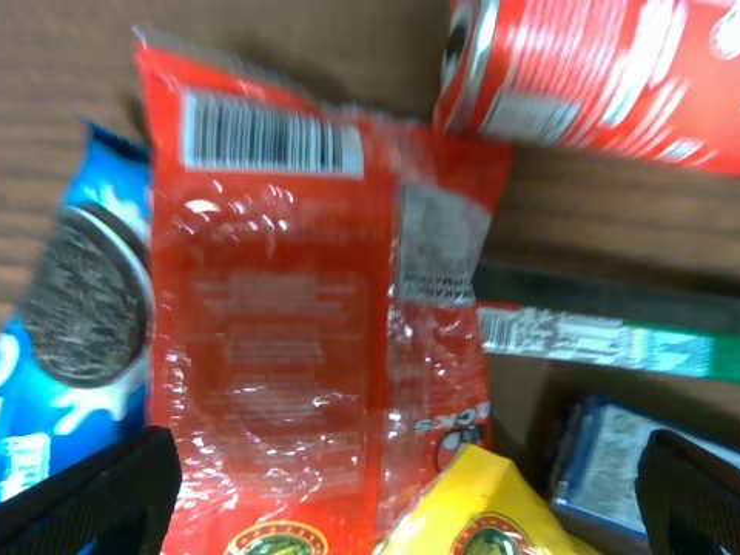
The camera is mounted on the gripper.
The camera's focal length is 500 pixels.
[request] If a divider were set up midway between the red snack packet at (327,202) and the blue packet at (59,392), which compartment would the blue packet at (59,392) end up in, from the camera's view: right or left?
[reply] left
[request] Suppose the camera were aimed squarely at the yellow packet at (481,515). Which way, left or right, should it pan to center the red snack packet at (327,202)?
[reply] left
[request] If you crop this photo a little at a time from the bottom edge, which of the yellow packet at (481,515) or the blue packet at (59,392) gets cut off first?
[reply] the yellow packet
[request] Viewing this image upside down (turned, not mirrored), which side of the yellow packet at (481,515) is the blue packet at (59,392) on, left or right?
[reply] right
